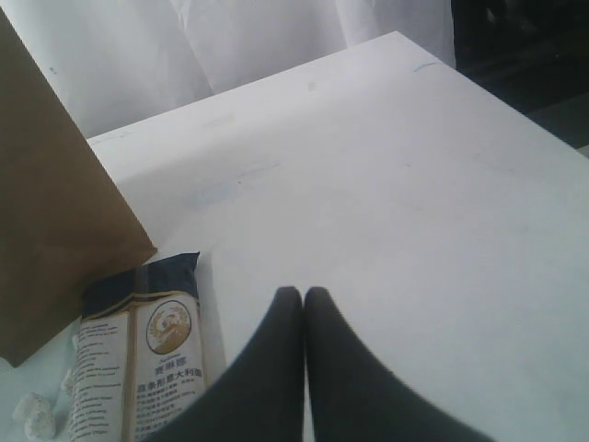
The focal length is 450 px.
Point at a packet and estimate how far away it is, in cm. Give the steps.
Location: (138, 373)
Endpoints: (76, 352), (201, 344)
Size in pixels = √((201 − 76)² + (352 − 344)²) = 125 px
True size ≈ 8.2 cm
Depth = focal length × true size / size in pixels = 450 × 8.2 / 125 = 29.5 cm
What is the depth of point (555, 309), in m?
0.270
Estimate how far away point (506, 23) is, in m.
1.525
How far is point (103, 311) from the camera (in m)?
0.329
